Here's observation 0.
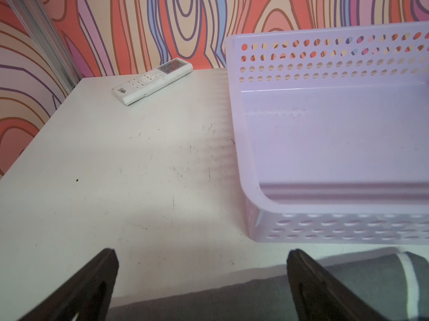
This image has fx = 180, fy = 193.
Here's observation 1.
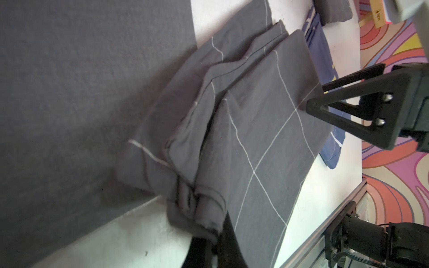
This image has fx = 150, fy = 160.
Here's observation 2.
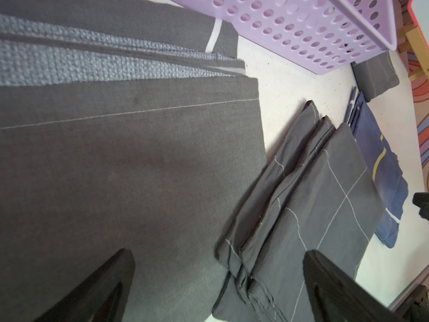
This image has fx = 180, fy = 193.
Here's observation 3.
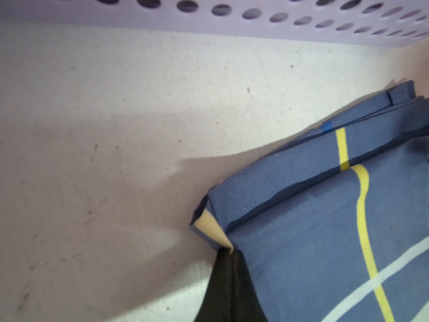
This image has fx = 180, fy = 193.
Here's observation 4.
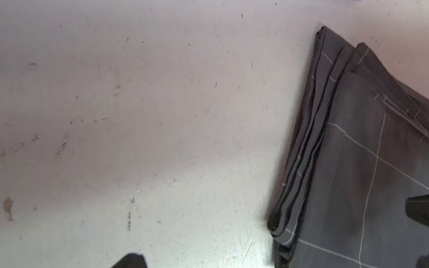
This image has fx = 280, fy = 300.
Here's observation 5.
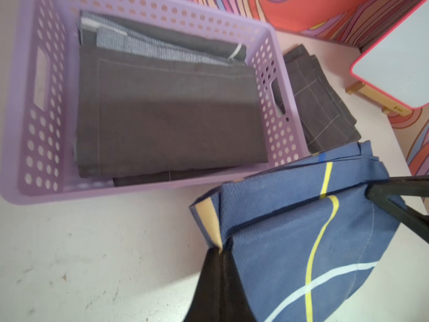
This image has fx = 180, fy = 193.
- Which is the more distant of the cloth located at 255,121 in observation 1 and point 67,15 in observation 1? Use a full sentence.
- Checking the cloth located at 255,121 in observation 1 against point 67,15 in observation 1, the farther from the camera turns out to be the cloth located at 255,121 in observation 1.
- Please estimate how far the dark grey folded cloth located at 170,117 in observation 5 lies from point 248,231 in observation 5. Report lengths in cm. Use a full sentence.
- The straight-line distance between the dark grey folded cloth located at 170,117 in observation 5 and point 248,231 in observation 5 is 20.0 cm.
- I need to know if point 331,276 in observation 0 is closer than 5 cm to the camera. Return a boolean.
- False
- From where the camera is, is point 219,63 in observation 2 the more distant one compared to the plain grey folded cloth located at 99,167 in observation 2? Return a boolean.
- True
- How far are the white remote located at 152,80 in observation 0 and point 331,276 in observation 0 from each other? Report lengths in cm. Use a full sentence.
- The 3D distance between the white remote located at 152,80 in observation 0 and point 331,276 in observation 0 comes to 34.5 cm.
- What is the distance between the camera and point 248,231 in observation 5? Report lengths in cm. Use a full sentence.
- The distance from the camera to point 248,231 in observation 5 comes out to 10.1 cm.
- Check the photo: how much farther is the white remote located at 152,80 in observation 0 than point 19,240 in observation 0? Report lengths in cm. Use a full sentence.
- Measured from the camera, the white remote located at 152,80 in observation 0 sits behind point 19,240 in observation 0 by 15.1 cm.
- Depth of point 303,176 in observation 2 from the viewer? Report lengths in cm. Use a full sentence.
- The distance from the camera to point 303,176 in observation 2 comes out to 21.0 cm.
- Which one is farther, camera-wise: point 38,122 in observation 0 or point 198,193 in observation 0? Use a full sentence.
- Looking at point 38,122 in observation 0 and point 198,193 in observation 0, the one further back is point 38,122 in observation 0.
